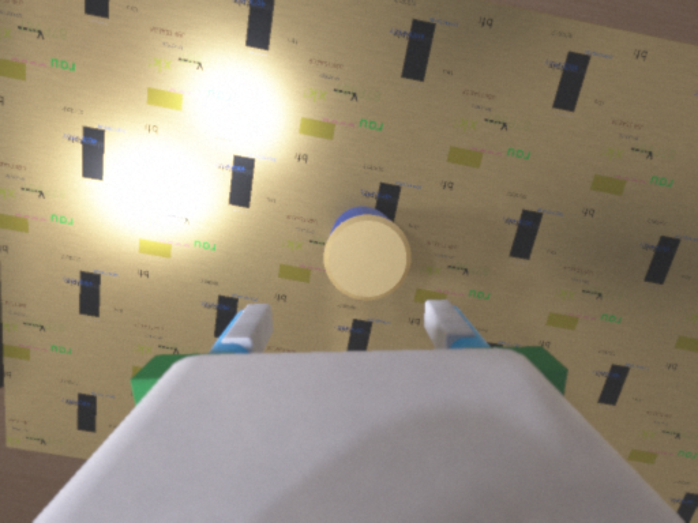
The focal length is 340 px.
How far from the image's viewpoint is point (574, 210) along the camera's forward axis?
1.202ft

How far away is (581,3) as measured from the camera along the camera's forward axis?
1014 mm

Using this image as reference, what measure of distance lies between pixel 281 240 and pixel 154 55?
0.218m

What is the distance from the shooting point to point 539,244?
37.4 cm

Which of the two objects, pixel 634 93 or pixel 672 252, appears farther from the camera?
pixel 672 252

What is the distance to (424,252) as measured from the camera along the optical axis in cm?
37.7

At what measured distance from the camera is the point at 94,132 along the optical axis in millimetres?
352

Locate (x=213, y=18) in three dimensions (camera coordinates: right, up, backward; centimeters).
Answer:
(-13.1, 23.4, -32.9)

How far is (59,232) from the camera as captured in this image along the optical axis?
374 mm

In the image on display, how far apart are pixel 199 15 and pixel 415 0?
20.7 centimetres

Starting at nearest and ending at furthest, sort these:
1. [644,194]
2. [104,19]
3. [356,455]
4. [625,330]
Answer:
[356,455], [104,19], [644,194], [625,330]

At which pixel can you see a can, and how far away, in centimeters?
[366, 255], 25.3 centimeters

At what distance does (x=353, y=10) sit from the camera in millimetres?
327

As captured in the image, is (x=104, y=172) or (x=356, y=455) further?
(x=104, y=172)

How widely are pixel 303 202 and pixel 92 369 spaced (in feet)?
1.068

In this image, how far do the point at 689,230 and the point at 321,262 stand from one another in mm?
401

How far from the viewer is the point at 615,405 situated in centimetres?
41.6

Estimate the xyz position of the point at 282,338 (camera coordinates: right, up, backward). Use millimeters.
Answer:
(-77, -90, -399)
